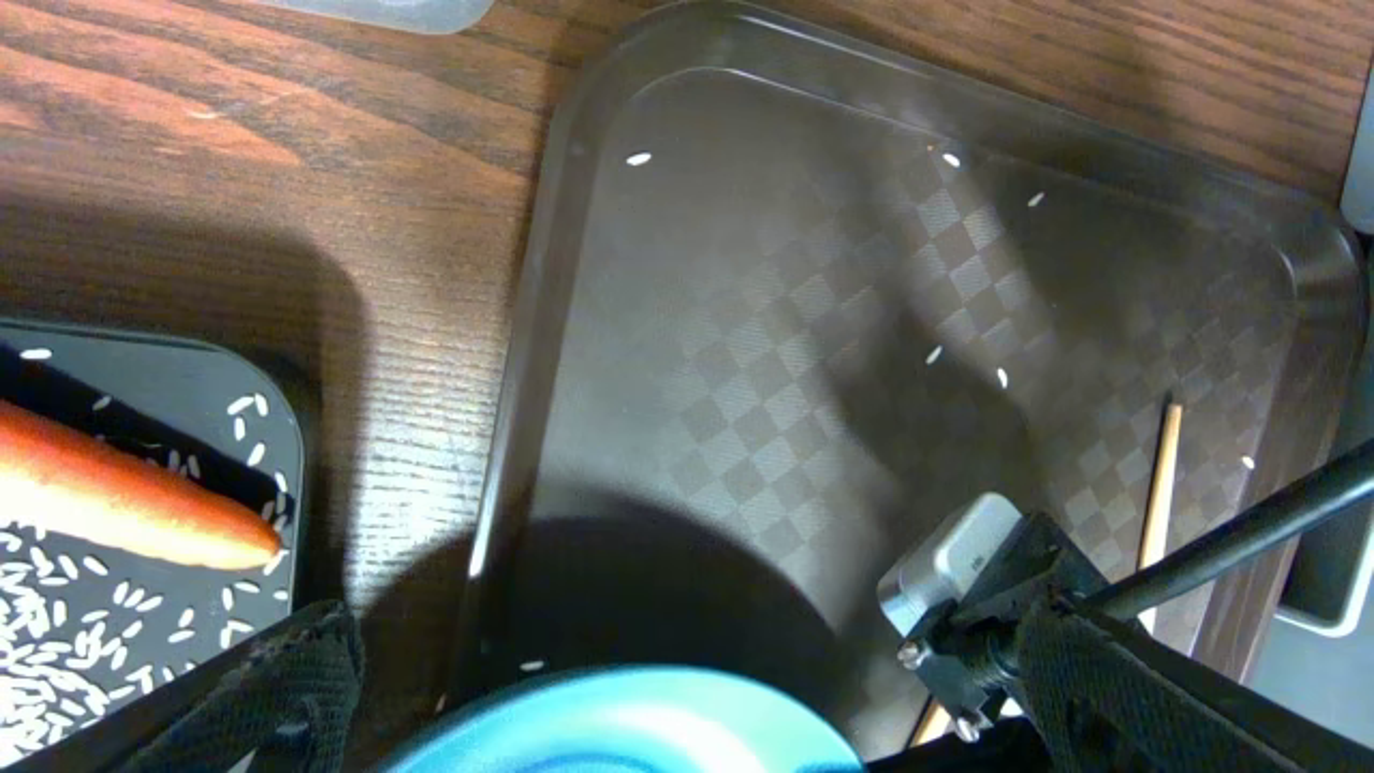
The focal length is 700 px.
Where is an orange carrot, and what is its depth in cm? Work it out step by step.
Position in the image: (129, 484)
Edges: (111, 547), (147, 460)
Apparent span = √((147 − 111)² + (547 − 460)²) = 94 px
Actual span ≈ 2.3 cm
Distance from the camera = focal length × actual span ÷ apparent span = 700 × 2.3 ÷ 94 = 17.1 cm
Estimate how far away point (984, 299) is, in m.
0.233
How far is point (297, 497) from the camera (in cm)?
19.3
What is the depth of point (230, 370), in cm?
18.7
